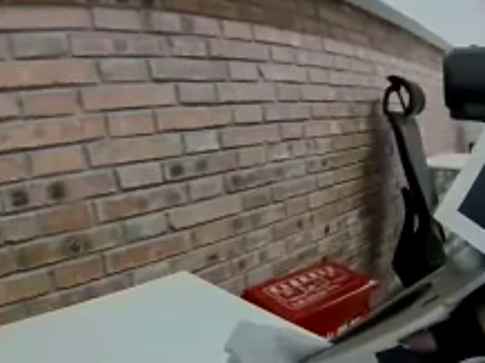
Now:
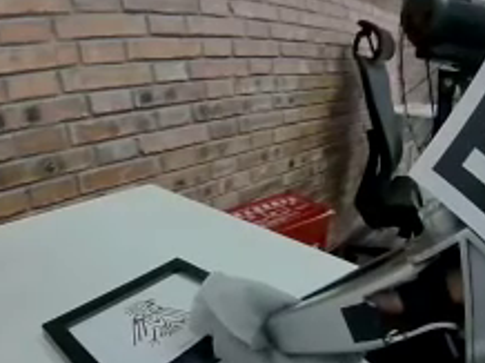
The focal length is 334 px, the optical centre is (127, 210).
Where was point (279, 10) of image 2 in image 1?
[308, 71]
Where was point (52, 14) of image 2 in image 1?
[78, 85]
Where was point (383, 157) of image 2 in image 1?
[421, 215]
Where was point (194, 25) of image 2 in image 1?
[224, 92]
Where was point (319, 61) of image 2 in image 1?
[350, 120]
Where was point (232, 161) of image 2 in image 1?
[266, 232]
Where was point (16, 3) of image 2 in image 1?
[41, 73]
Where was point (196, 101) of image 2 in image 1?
[228, 171]
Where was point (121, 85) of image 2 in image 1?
[150, 158]
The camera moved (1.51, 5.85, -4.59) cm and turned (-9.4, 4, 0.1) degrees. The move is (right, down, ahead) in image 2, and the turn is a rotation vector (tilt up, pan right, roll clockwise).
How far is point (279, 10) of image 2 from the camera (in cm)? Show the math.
Match in image 1: (308, 71)
Lens distortion: too large to triangulate
Estimated depth ~ 97.4 cm
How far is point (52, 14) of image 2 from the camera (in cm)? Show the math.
Match in image 1: (78, 85)
Lens distortion: too large to triangulate
Estimated depth ~ 64.8 cm
